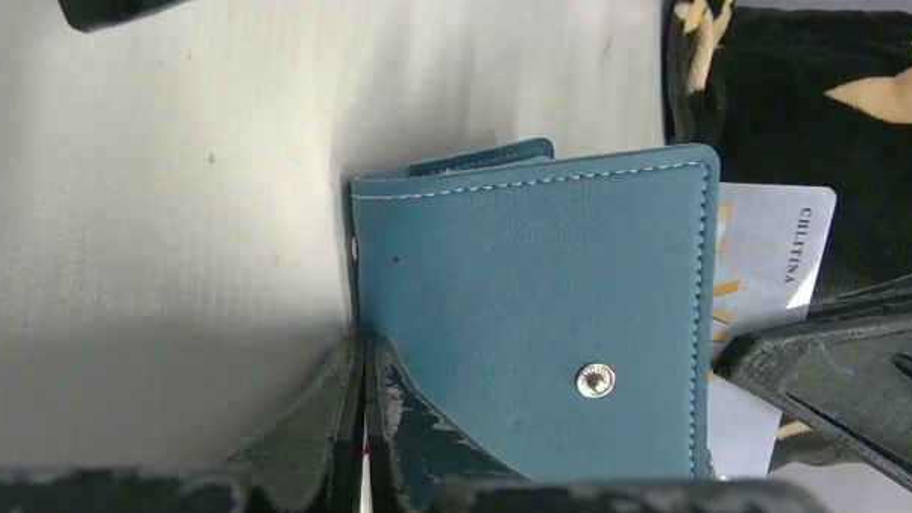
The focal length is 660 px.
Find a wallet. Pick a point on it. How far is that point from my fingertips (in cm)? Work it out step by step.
Where the fingertips would meet: at (363, 351), depth ≈ 14.9 cm
Wallet: at (533, 255), depth ≈ 13.7 cm
Forward = object depth - fingertip depth = 13.7 - 14.9 = -1.2 cm
Right of the fingertips ≈ 3.6 cm
Down from the fingertips ≈ -2.1 cm
Distance = sqrt(forward^2 + right^2 + down^2) = sqrt((-1.2)^2 + 3.6^2 + (-2.1)^2) = 4.3 cm
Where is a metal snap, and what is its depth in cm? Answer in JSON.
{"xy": [595, 380], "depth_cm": 14.4}
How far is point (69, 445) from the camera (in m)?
0.10
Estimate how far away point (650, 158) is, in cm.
13.2
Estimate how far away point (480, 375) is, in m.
0.14
